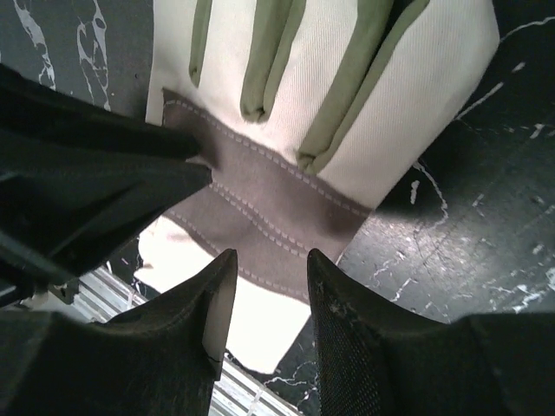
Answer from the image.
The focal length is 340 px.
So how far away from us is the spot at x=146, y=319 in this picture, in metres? 0.072
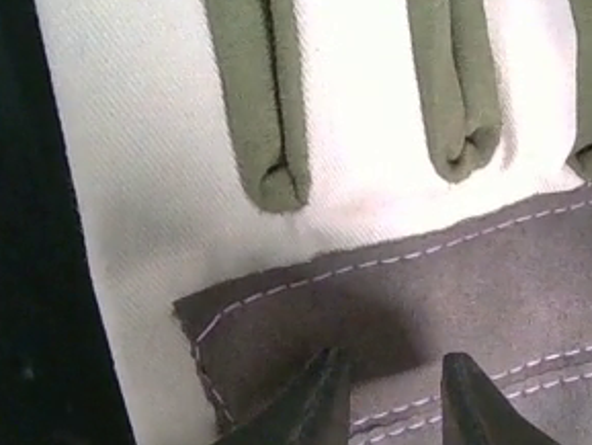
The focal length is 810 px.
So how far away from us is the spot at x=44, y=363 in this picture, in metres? 0.131
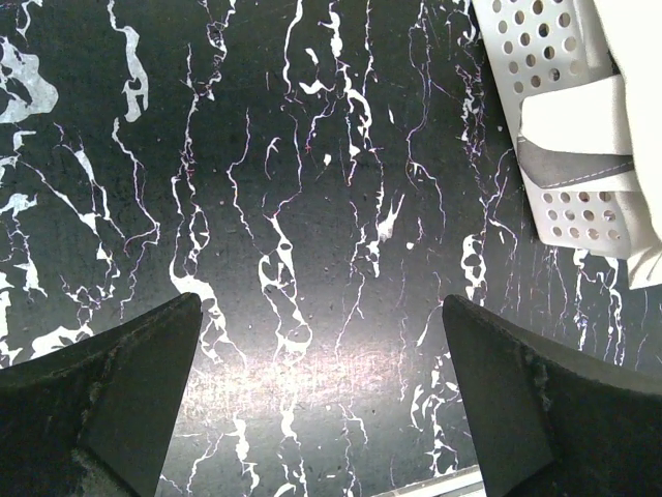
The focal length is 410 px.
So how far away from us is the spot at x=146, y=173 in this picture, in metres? 0.236
